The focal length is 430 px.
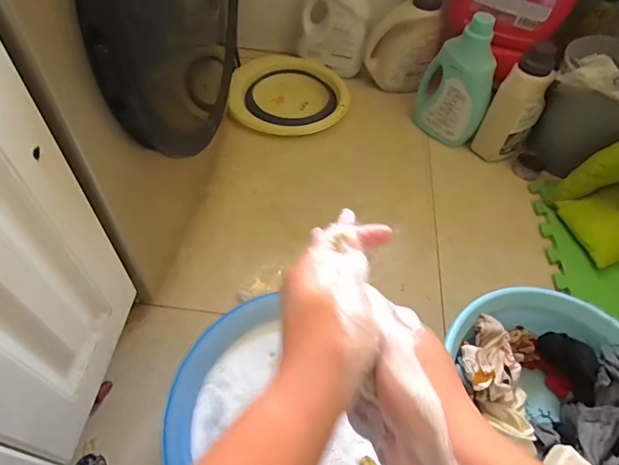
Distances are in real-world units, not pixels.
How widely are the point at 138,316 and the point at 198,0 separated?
0.579 m

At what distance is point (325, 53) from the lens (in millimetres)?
1159

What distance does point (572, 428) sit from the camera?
647 mm

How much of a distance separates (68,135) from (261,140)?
0.626 m

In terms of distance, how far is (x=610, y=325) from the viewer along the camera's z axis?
68.0 centimetres

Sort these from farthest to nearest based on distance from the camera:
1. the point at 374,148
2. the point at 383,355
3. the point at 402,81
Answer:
the point at 402,81, the point at 374,148, the point at 383,355

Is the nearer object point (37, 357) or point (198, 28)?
point (37, 357)

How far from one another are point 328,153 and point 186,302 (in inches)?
18.38

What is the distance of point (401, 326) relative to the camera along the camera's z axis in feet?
0.800

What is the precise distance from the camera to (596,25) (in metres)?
1.066

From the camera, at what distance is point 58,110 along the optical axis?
413 mm

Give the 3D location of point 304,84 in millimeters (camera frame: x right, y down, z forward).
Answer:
(-14, -393, 1135)

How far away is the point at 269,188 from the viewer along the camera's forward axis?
0.958 metres

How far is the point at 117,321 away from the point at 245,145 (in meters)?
0.553

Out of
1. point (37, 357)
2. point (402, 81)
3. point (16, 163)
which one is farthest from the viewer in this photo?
point (402, 81)

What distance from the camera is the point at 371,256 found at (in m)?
0.877

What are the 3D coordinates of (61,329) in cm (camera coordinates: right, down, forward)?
(-27.2, 10.6, 46.7)

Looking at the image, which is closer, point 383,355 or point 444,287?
point 383,355

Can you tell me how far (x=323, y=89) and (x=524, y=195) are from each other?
1.851ft

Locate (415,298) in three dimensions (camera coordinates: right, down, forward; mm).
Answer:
(202, 125, 814)

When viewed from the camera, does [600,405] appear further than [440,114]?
No

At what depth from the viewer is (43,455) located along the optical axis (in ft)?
1.521

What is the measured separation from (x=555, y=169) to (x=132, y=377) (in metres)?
1.058
